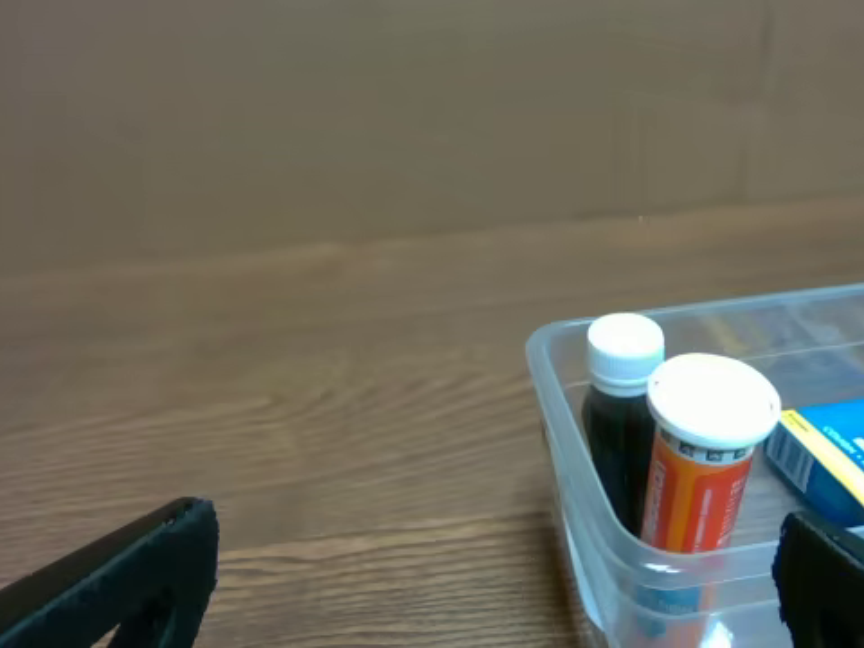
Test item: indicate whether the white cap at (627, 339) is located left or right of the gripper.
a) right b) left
a
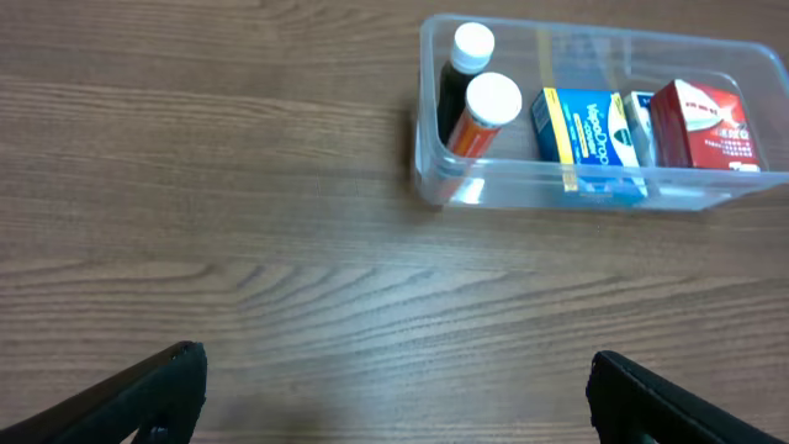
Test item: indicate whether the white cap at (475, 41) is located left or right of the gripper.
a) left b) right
b
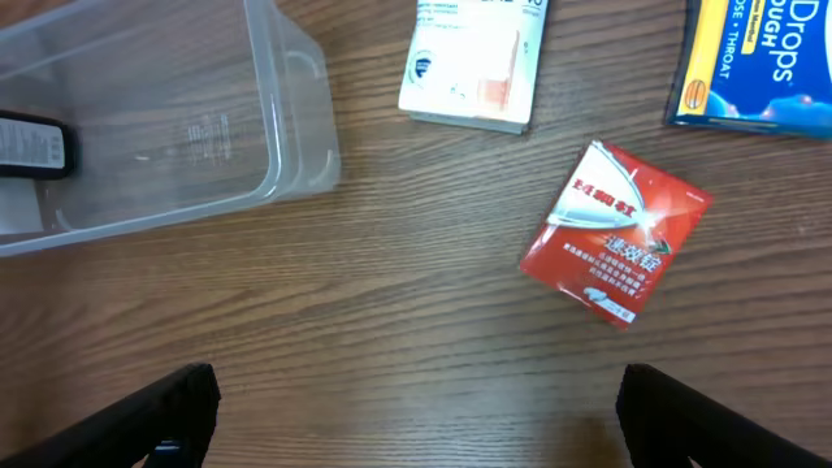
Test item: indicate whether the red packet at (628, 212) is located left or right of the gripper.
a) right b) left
a
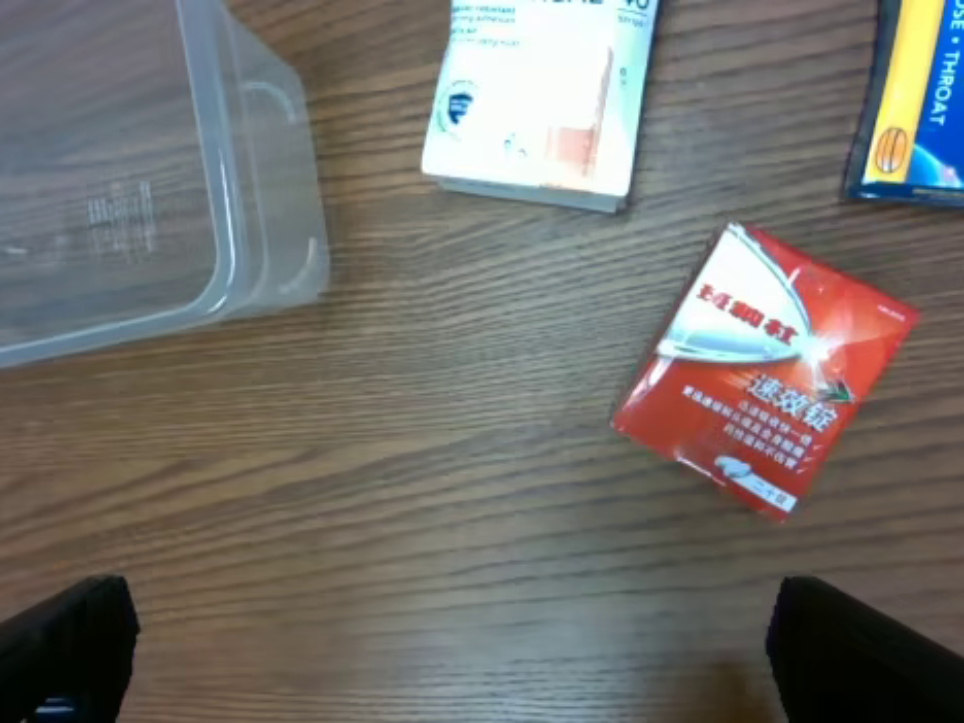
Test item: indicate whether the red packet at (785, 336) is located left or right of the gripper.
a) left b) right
b
